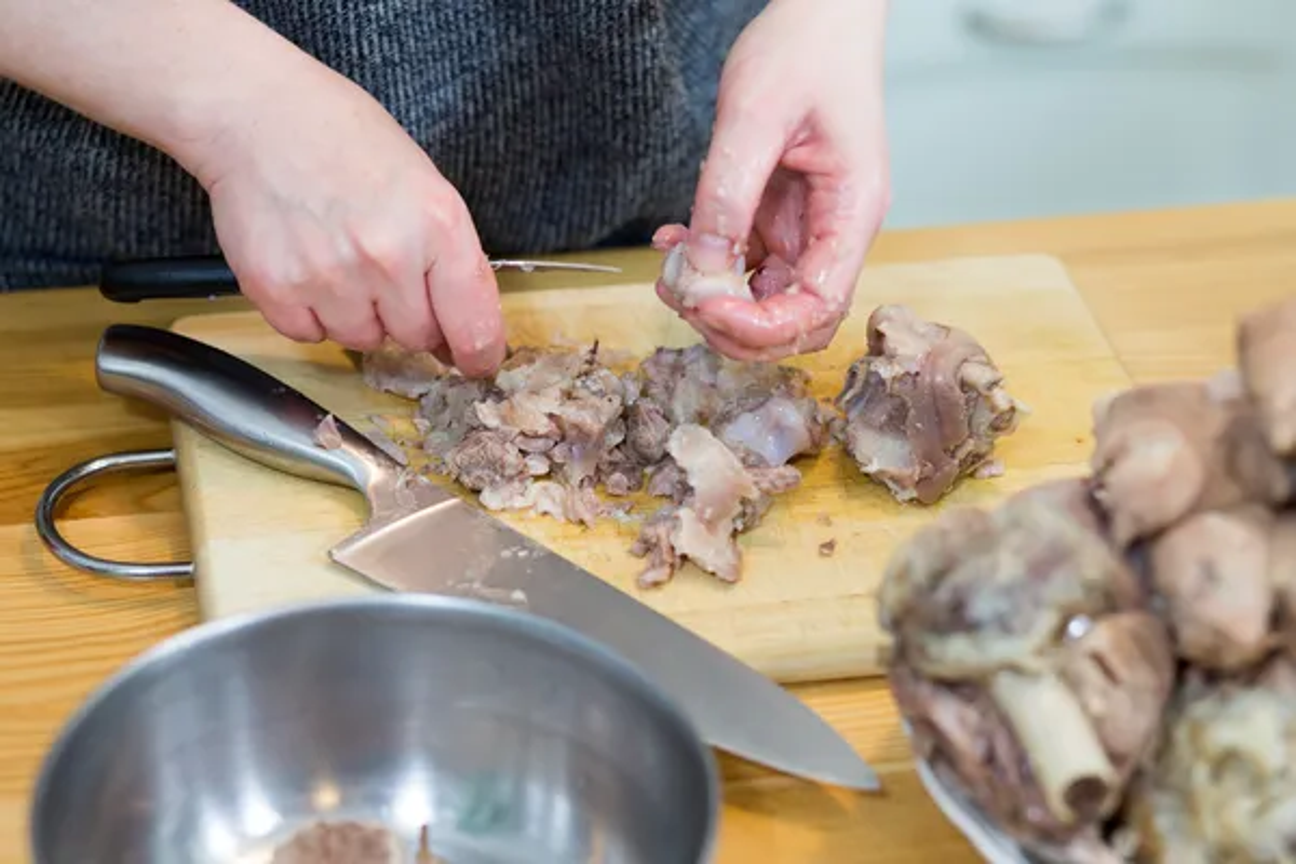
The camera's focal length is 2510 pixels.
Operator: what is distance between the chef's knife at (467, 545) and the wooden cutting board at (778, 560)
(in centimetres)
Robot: 10.8 cm
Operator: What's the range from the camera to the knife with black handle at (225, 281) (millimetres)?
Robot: 937 mm
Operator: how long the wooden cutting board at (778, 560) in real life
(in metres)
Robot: 0.338 m
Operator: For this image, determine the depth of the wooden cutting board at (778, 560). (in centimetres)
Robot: 87.0 cm
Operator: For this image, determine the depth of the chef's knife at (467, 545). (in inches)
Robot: 33.6 in
